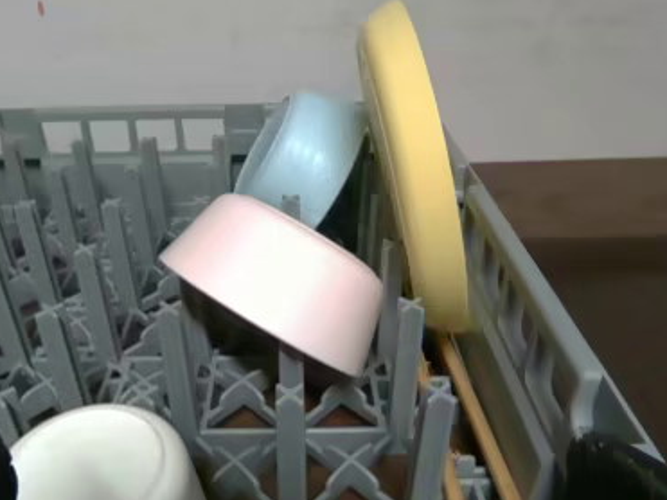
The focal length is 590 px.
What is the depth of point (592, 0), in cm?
54.0
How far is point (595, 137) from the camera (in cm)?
61.0
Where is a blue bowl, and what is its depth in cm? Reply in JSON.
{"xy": [304, 150], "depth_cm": 37.7}
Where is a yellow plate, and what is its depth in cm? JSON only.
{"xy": [392, 63], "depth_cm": 25.9}
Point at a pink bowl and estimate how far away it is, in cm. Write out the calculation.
Pixel: (249, 256)
Edge pixels: (193, 223), (372, 330)
Size in the image = sqrt((372 - 193)^2 + (330 - 223)^2) = 209 px
True size: about 9.9 cm
Distance from the camera = focal length * true size / size in the image = 590 * 9.9 / 209 = 27.9 cm
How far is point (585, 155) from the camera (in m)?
0.62
